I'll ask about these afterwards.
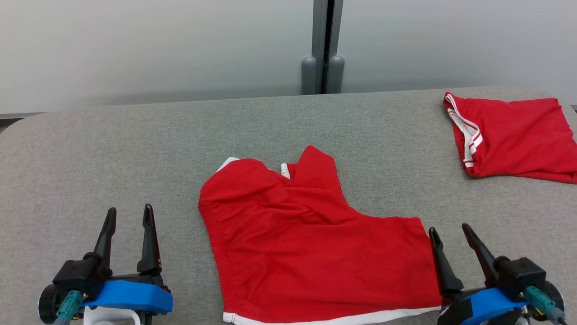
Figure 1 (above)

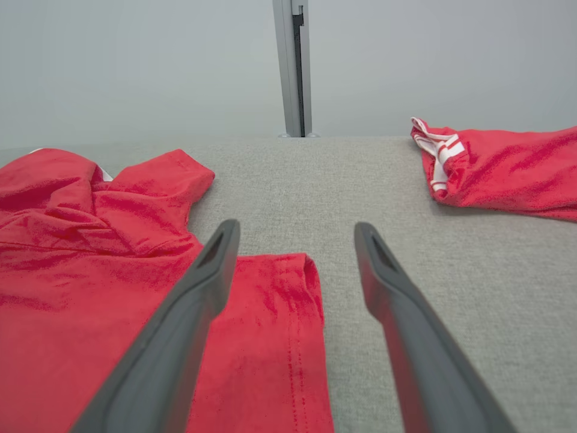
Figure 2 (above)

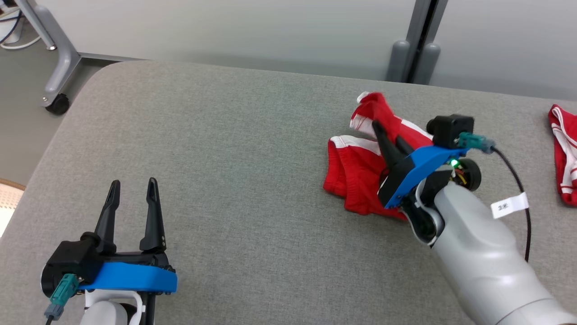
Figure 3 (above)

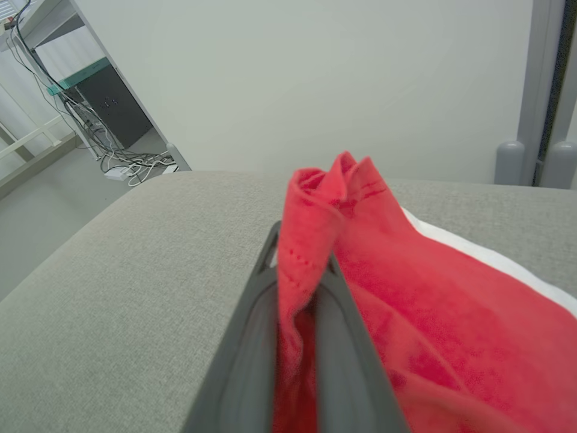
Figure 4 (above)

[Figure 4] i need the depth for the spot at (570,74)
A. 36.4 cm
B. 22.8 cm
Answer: A
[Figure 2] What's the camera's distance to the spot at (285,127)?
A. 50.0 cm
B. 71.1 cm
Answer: B
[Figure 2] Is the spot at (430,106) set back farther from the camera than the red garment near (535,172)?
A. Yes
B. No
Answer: A
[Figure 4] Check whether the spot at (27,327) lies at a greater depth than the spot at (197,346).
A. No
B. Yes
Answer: B
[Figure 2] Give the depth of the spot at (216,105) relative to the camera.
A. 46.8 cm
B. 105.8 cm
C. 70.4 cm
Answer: C
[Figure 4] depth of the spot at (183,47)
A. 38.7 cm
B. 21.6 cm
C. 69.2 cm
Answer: C
